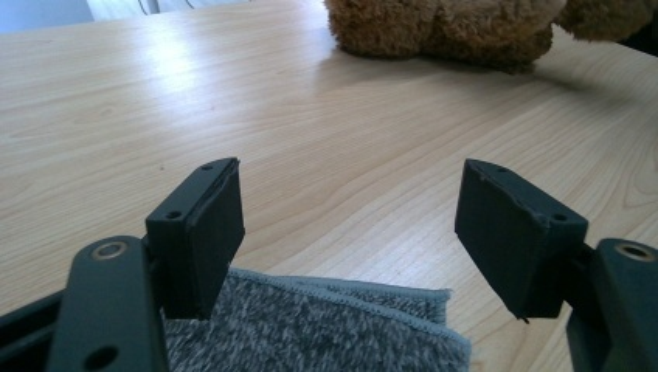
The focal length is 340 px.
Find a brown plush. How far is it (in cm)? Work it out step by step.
Location: (484, 33)
Edges: (335, 36), (627, 36)
Apparent span = 627 − 335 = 292 px
Physical span ≈ 28.5 cm
Distance from the camera = focal length × physical span / apparent span = 340 × 28.5 / 292 = 33.2 cm
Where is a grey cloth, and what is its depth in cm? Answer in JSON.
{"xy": [294, 323], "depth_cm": 15.0}
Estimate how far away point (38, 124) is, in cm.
25.8
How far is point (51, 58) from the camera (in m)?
0.332
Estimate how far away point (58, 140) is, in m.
0.247
